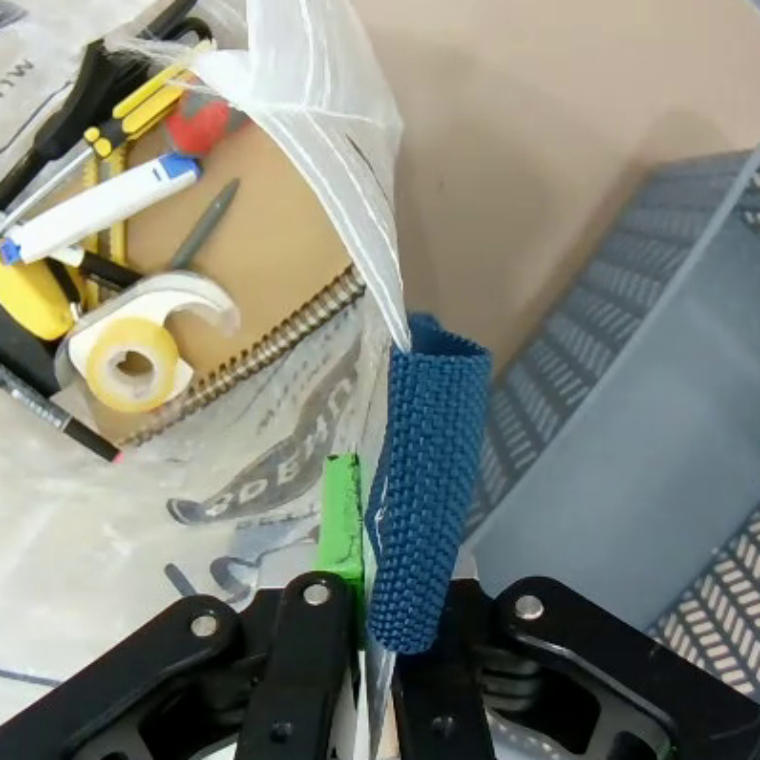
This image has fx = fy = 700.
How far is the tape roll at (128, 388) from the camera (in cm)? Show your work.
Physical size: about 3.3 cm
Opposite edges: (89, 357), (177, 372)
Size in pixels = sqrt((177 - 89)^2 + (372 - 357)^2) = 89 px
Distance = focal length * physical size / size in pixels = 700 * 3.3 / 89 = 26.0 cm
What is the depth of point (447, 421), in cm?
8.2
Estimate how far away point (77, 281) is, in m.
0.248
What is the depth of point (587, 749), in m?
0.086
